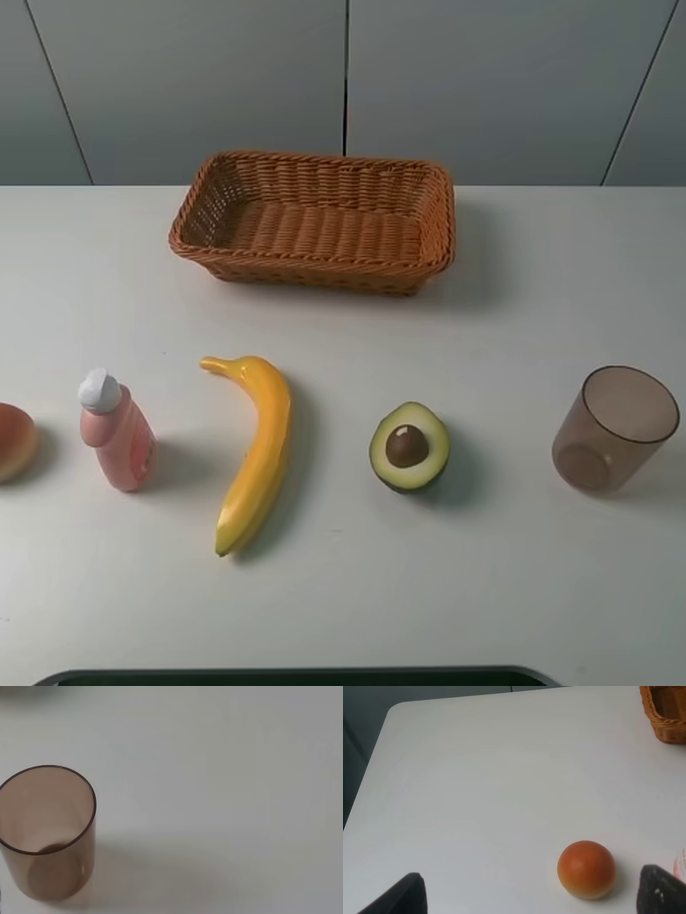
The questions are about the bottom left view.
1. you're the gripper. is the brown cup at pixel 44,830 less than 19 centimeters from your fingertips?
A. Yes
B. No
B
